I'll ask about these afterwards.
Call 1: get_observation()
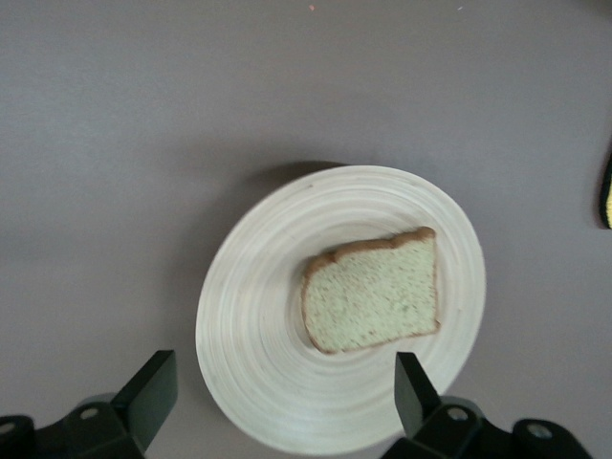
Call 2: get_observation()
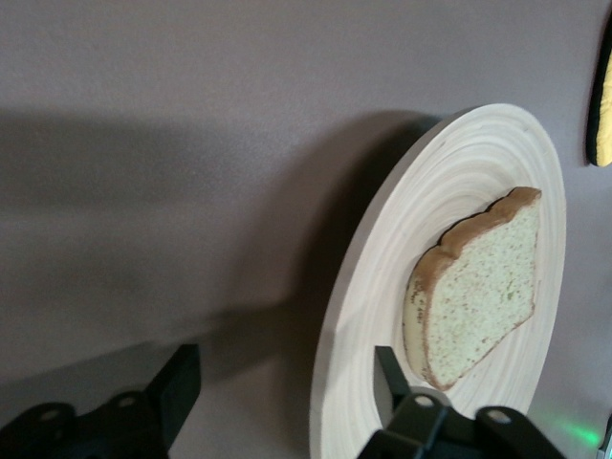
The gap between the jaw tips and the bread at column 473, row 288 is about 15.5 cm.
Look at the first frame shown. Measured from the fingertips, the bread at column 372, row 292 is 21.7 cm away.
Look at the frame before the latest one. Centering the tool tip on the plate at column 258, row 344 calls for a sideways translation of 3.9 cm left.
